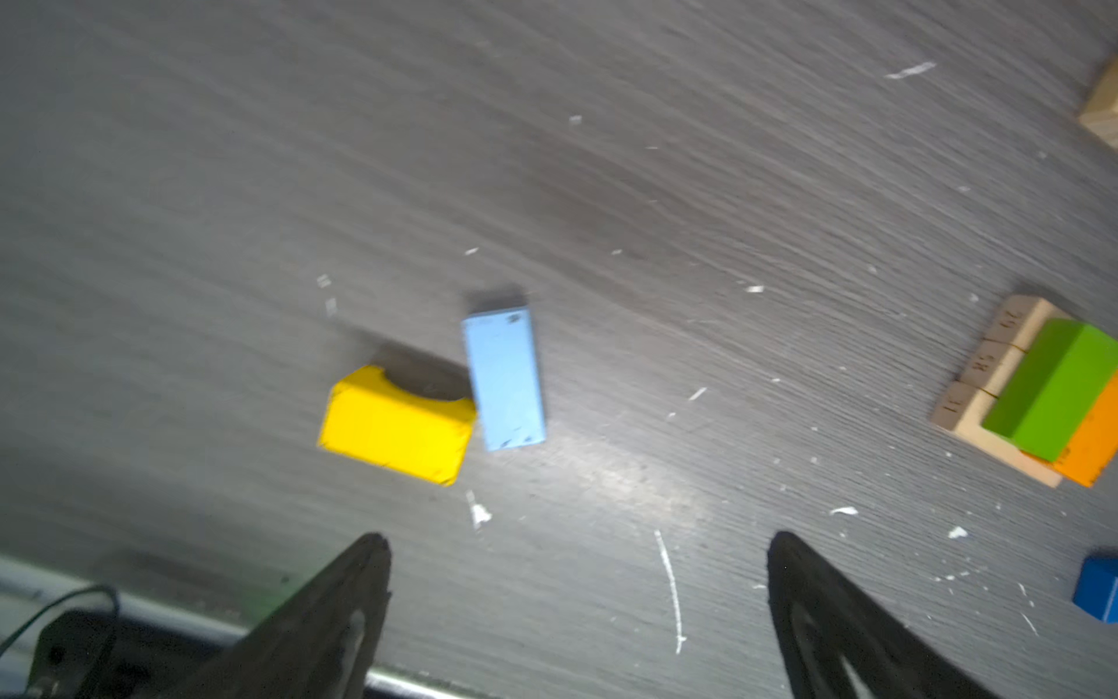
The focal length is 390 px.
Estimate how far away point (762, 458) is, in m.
0.213
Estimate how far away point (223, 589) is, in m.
0.201
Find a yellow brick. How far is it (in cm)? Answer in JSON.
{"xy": [396, 423], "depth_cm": 16.4}
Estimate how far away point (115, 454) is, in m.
0.186
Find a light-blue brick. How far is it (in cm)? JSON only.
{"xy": [505, 378], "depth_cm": 17.9}
